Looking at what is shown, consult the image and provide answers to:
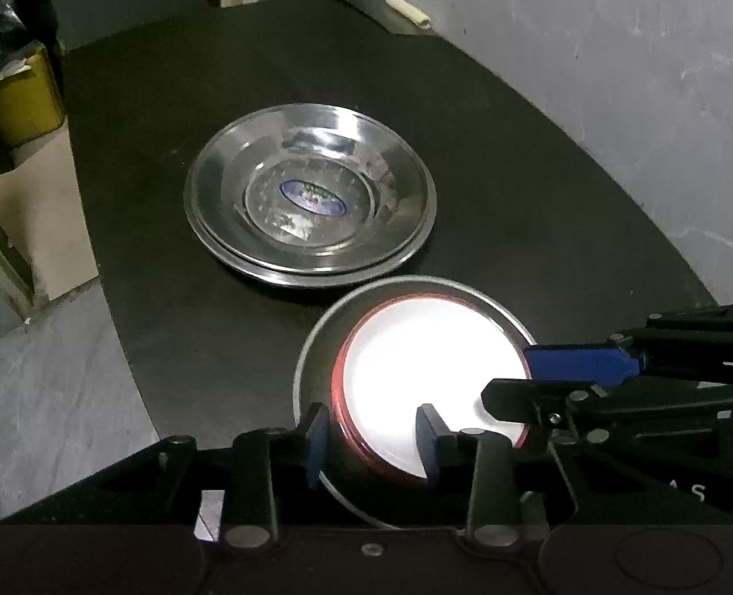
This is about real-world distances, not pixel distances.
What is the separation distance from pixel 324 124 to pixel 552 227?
0.208 metres

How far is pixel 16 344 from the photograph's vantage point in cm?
88.0

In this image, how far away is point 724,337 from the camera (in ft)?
0.397

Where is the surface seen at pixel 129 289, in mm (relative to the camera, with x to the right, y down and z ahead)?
(-150, -6, 238)

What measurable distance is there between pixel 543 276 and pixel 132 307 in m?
0.289

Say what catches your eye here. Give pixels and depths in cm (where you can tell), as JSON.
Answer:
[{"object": "yellow container", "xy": [25, 98]}, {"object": "steel bowl", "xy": [311, 353], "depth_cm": 18.3}, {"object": "black table", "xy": [538, 177], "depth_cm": 37.0}]

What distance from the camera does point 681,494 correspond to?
0.056 meters

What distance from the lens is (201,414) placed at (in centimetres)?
20.9

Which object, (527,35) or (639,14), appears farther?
(527,35)

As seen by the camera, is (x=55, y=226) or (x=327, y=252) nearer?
(x=327, y=252)

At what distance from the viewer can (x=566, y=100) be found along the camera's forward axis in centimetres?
41.4

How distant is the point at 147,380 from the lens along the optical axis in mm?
212

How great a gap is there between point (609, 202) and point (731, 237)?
5.72 inches

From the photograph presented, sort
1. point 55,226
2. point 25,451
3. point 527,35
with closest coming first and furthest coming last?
point 527,35
point 25,451
point 55,226

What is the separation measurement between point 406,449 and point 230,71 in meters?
0.401

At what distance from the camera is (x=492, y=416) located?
166mm

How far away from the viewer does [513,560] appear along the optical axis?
0.166 ft

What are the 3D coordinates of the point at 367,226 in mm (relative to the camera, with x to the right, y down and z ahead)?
(1, -47, 280)
